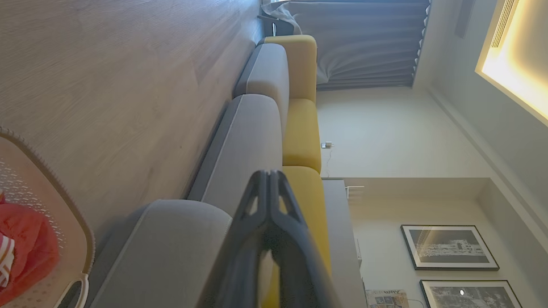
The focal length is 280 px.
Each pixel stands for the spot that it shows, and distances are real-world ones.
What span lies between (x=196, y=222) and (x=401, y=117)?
3.240 m

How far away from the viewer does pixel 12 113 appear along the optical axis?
45.9cm

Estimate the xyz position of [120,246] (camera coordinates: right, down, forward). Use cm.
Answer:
(-33.0, 19.8, 59.3)

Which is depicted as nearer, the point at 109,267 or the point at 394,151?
the point at 109,267

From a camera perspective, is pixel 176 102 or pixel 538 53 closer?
pixel 176 102

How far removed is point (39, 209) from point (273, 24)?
3.259m

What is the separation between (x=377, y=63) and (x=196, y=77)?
10.427ft

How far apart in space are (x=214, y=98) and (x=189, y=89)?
1.117 ft

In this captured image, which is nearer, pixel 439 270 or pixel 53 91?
pixel 53 91

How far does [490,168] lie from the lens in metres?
2.526

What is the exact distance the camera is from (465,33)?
325.5 cm

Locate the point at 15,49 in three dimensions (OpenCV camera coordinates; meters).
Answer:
(-0.451, -0.183, 0.460)

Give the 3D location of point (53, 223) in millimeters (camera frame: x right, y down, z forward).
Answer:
(-347, 110, 430)

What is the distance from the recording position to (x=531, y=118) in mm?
2267

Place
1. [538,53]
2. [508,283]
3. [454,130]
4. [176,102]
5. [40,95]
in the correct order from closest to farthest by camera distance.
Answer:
[40,95]
[176,102]
[508,283]
[538,53]
[454,130]

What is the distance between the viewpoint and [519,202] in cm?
215.2

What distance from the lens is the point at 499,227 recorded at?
7.345ft

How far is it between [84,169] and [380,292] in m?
1.812

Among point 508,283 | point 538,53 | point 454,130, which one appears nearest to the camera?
point 508,283

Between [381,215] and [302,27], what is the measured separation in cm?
245.0

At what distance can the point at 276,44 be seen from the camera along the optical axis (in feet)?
8.909

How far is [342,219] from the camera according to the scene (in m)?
2.031

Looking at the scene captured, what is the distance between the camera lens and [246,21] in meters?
2.454
